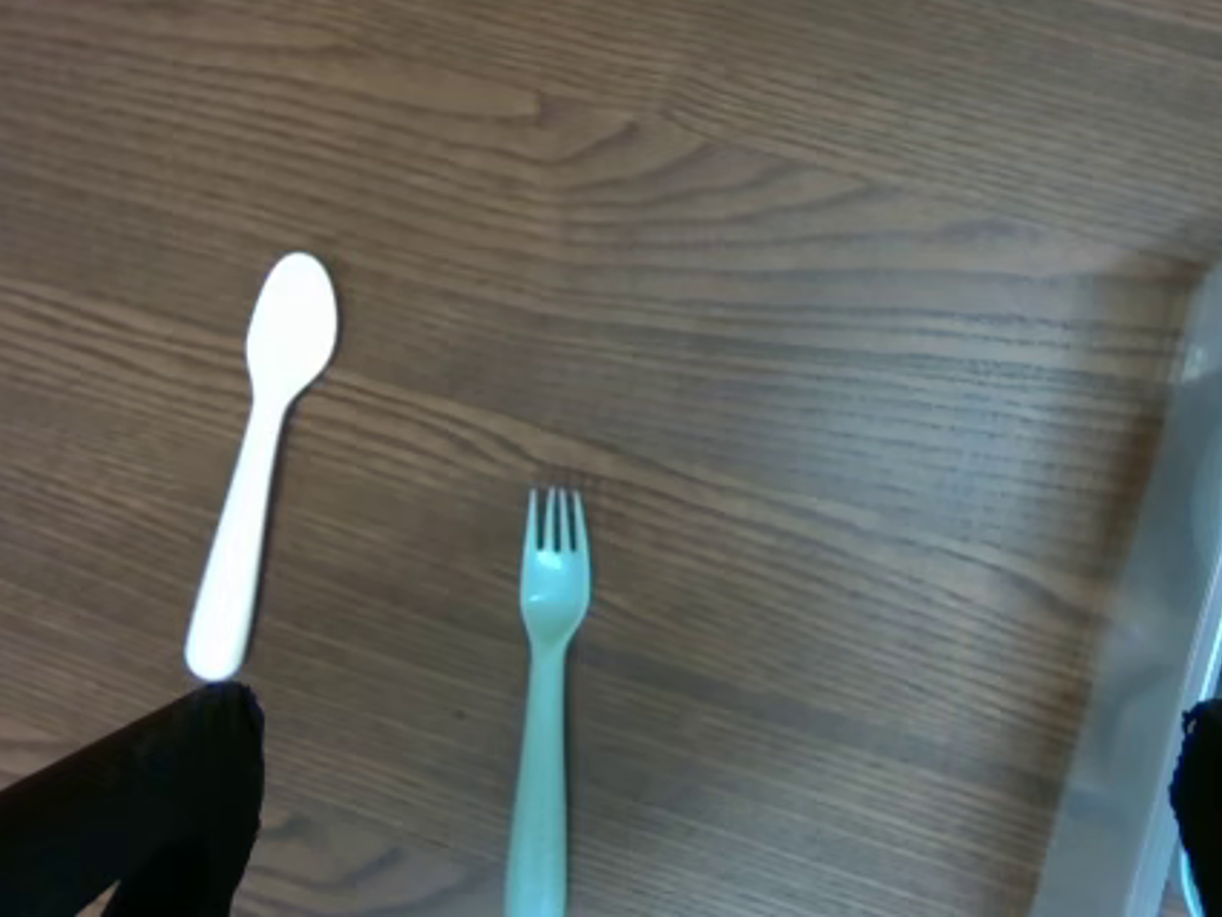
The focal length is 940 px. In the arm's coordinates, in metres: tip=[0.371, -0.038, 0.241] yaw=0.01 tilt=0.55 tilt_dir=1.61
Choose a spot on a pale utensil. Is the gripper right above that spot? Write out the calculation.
Pale utensil: at (556, 559)
Where the gripper would land: (736, 559)
Offset right in the image ≈ -0.065 m
Offset up in the image ≈ 0.000 m
Image right, in the arm's axes = (cos(yaw), sin(yaw)) = (cos(0.01), sin(0.01)) = (1.000, 0.010)
Image up, in the arm's axes = (-sin(yaw), cos(yaw)) = (-0.010, 1.000)
Move = offset right × image right + offset up × image up = -0.065 × (1.000, 0.010) + 0.000 × (-0.010, 1.000) = (-0.065, -0.001) m
Goal = tip + move = (0.371, -0.038) + (-0.065, -0.001) = (0.306, -0.039) m
Length of the move = √((-0.065)² + (-0.001)²) = 0.065 m
Lined up (within 0.02 m)? 0.065 ≥ 0.02, so no
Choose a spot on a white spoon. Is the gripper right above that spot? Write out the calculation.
White spoon: at (294, 317)
Where the gripper would land: (736, 559)
Offset right in the image ≈ -0.166 m
Offset up in the image ≈ 0.087 m
Image right, in the arm's axes = (cos(yaw), sin(yaw)) = (cos(0.01), sin(0.01)) = (1.000, 0.010)
Image up, in the arm's axes = (-sin(yaw), cos(yaw)) = (-0.010, 1.000)
Move = offset right × image right + offset up × image up = -0.166 × (1.000, 0.010) + 0.087 × (-0.010, 1.000) = (-0.167, 0.085) m
Goal = tip + move = (0.371, -0.038) + (-0.167, 0.085) = (0.204, 0.047) m
Length of the move = √((-0.167)² + 0.085²) = 0.187 m
Lined up (within 0.02 m)? 0.187 ≥ 0.02, so no
